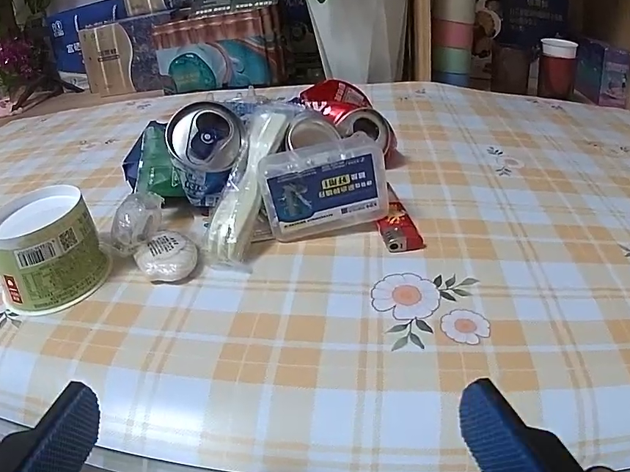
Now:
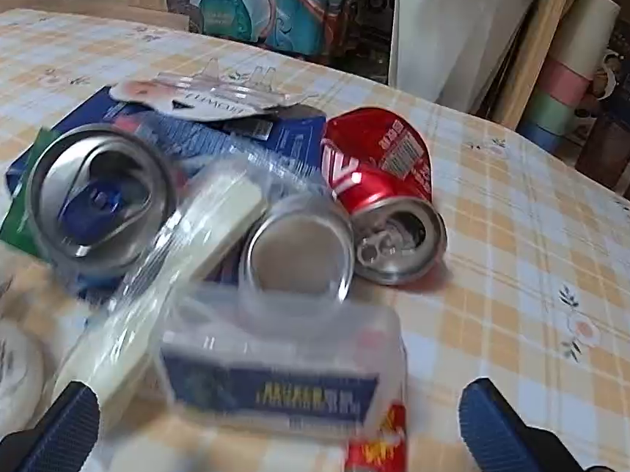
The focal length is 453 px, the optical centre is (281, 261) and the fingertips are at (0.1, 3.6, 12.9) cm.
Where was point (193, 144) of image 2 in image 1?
[239, 111]
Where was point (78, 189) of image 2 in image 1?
[193, 135]
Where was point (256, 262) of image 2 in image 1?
[294, 145]
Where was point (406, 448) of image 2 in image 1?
[412, 222]
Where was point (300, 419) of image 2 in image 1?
[346, 207]
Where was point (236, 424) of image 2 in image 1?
[314, 232]
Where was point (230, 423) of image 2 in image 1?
[310, 231]
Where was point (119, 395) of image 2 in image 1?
[248, 224]
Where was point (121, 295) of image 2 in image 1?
[232, 178]
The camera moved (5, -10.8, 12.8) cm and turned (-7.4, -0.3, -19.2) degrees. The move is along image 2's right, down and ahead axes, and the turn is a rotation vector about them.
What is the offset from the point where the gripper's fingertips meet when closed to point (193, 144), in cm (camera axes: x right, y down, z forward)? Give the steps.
Same point in image 1: (239, 111)
Lens distortion: small
With the camera's turn undone = (239, 111) rotated by (7.4, 0.3, 19.2) degrees = (304, 38)
Shift in x = 304 - 193 = 111 px
Pixels from centre = 304 - 281 = 23 px
Depth = (focal length * move right - pixels from centre * move ahead) / shift = (453 * 5 - 23 * 12.8) / 111 = (2265 - 294.4) / 111 = 1970.6 / 111 = 17.8 cm
Right of the camera ≈ -3.6 cm
Down from the camera ≈ -4.7 cm
Offset = (right, down, depth) - fingertips = (-3.6, -4.7, 17.8) - (0.1, 3.6, 12.9) = (-3.7, -8.3, 4.9) cm
Between the fingers? no
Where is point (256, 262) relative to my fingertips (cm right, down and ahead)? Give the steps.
Same point in image 1: (294, 145)
Lens distortion: small
With the camera's turn undone = (294, 145) rotated by (7.4, 0.3, 19.2) degrees = (346, 93)
Shift in y = 93 - 262 = -169 px
Pixels from centre = 93 - 261 = -168 px
Depth = (focal length * move down - pixels from centre * move ahead) / shift = (453 * (-10.8) - (-168) * 12.8) / (-169) = (-4892.4 - (-2150.4)) / (-169) = -2742 / (-169) = 16.2 cm
Right of the camera = (x - centre x) * depth / focal length = (256 - 281) * 16.2 / 453 = -0.9 cm
Down from the camera = (y - centre y) * depth / focal length = (262 - 261) * 16.2 / 453 = 0.0 cm
Offset = (right, down, depth) - fingertips = (-0.9, 0.0, 16.2) - (0.1, 3.6, 12.9) = (-1.0, -3.6, 3.3) cm
Between the fingers? no
